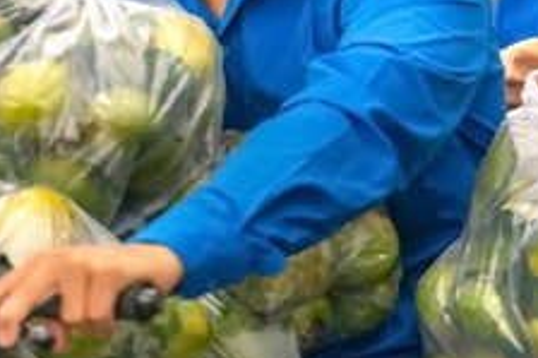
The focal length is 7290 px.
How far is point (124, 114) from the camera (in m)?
7.125
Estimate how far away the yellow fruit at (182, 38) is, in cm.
727.7
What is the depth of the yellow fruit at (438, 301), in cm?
744.9
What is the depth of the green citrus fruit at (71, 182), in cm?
712.5
